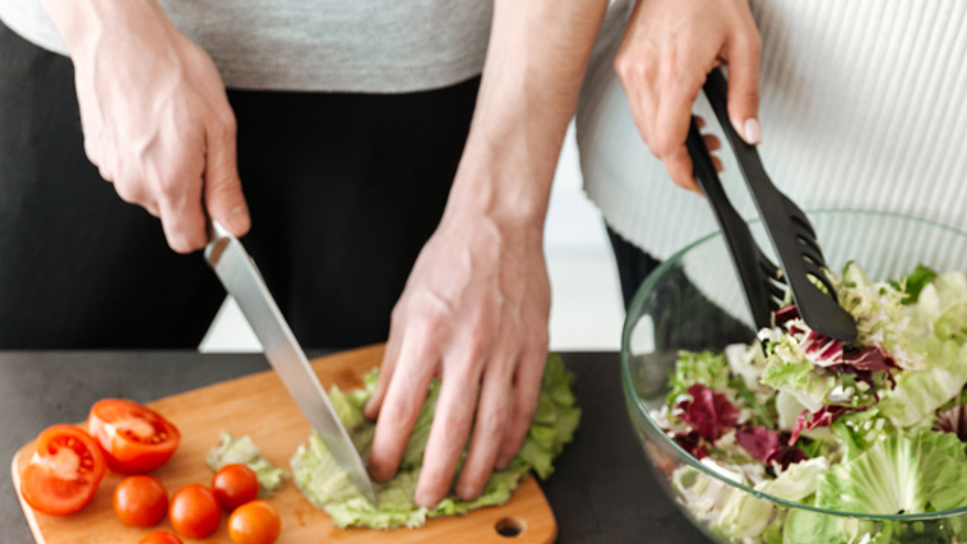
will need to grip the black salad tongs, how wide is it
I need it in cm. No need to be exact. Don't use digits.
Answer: Four centimetres
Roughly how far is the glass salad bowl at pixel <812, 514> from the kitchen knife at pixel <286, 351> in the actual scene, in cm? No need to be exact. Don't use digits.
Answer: Thirty-one centimetres
